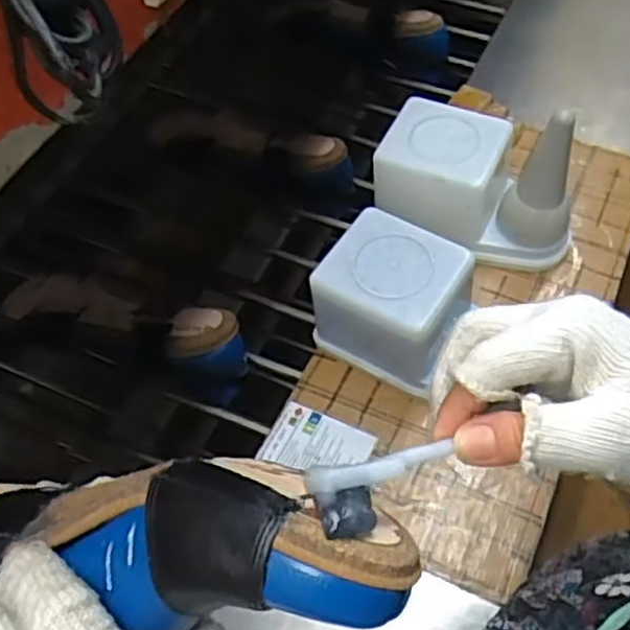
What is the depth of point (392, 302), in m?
0.579
